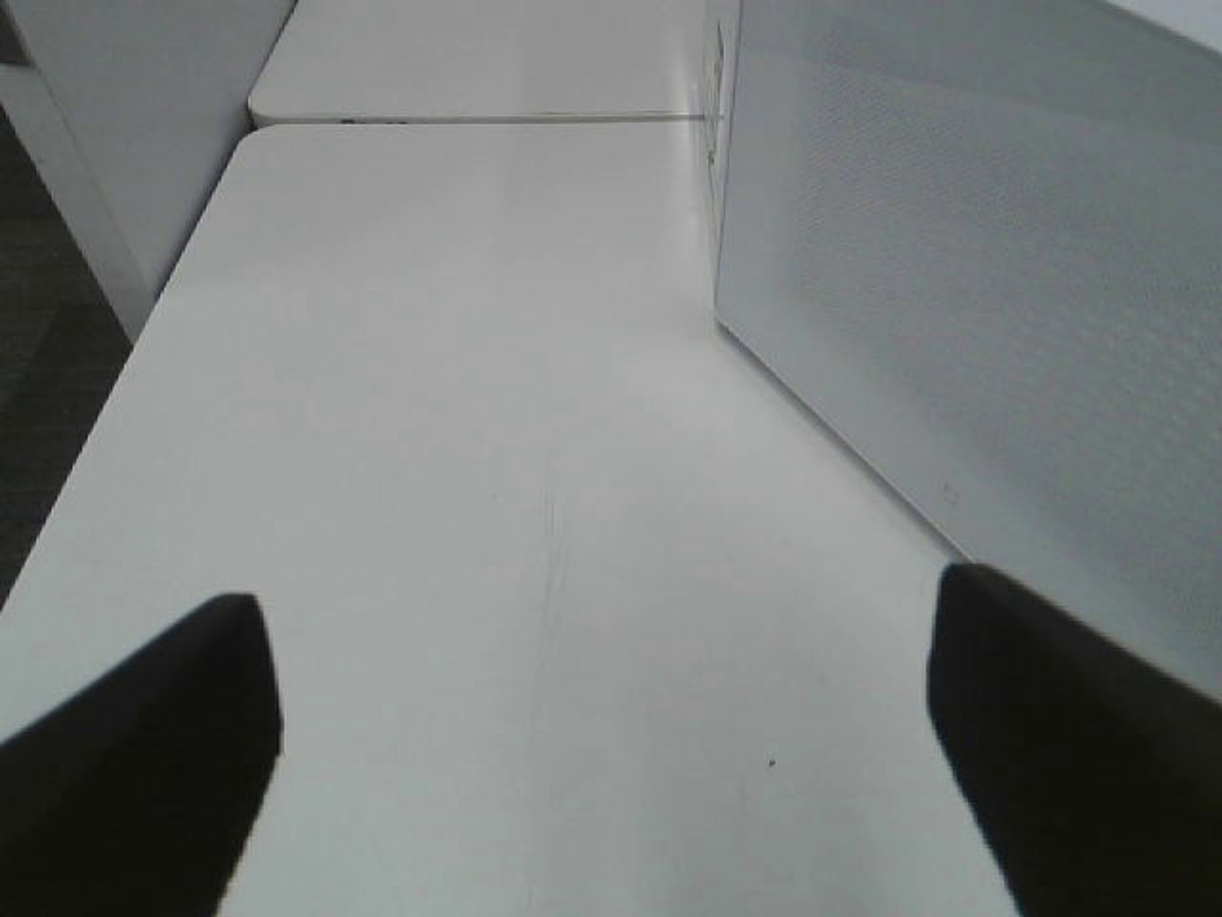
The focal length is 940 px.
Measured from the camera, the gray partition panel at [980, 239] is 0.353m away.
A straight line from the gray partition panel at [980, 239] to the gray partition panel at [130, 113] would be 0.490m long.
